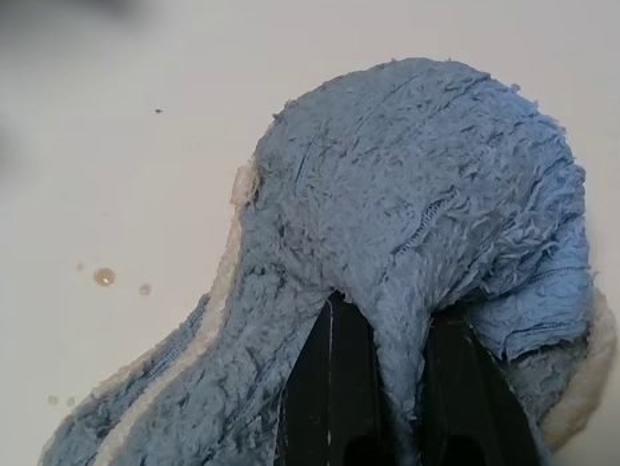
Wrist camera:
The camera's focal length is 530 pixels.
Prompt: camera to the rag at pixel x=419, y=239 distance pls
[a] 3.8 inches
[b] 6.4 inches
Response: a

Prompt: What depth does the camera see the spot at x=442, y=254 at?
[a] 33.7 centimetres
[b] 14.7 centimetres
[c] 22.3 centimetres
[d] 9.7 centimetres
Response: d

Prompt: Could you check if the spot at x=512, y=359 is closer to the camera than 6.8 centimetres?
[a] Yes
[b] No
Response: b

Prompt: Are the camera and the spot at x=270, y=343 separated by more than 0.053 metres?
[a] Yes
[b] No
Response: a

